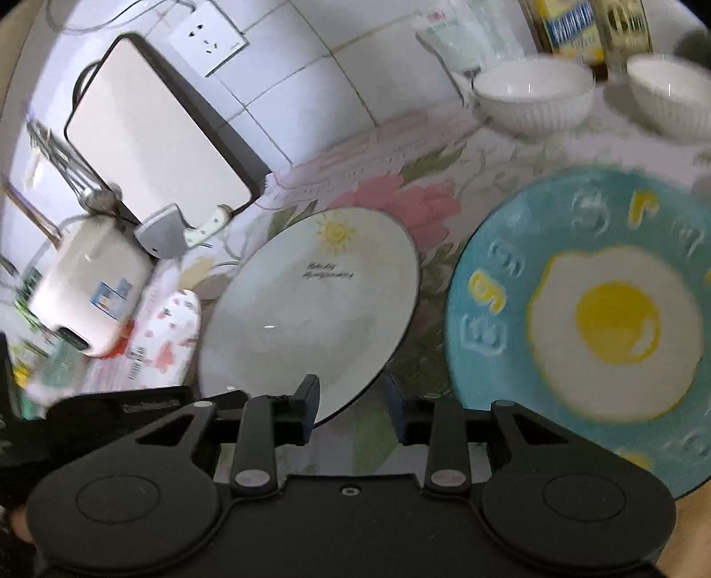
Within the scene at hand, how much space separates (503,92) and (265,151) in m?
0.35

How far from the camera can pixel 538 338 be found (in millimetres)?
164

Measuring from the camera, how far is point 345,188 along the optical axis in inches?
13.95

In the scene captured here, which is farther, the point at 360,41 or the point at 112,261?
the point at 112,261

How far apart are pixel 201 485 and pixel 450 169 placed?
0.31 m

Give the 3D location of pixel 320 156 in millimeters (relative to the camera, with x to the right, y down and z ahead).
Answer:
(-42, -220, 442)

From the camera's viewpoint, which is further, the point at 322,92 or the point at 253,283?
the point at 322,92

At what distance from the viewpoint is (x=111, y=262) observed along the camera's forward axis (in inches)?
19.74

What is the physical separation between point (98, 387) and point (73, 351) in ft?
0.58

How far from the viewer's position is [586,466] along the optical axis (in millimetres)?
52

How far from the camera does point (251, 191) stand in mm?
459

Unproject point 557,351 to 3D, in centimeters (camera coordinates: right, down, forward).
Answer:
(11.3, 2.3, 15.4)

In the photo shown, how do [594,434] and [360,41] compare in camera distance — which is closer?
[594,434]

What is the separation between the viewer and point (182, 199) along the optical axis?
482 mm

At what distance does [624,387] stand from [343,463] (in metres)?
0.17

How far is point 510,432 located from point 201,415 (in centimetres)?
8.1

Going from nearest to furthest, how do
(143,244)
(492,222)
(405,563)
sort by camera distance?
(405,563), (492,222), (143,244)

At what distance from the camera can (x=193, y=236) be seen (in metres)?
0.51

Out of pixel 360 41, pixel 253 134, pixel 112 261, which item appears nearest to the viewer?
pixel 360 41

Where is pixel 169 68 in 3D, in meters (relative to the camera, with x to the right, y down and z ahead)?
(-0.255, -0.340, 0.323)

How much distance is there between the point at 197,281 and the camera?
1.450ft

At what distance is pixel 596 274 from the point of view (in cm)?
15.8

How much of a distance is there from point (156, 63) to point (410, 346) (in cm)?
48.8
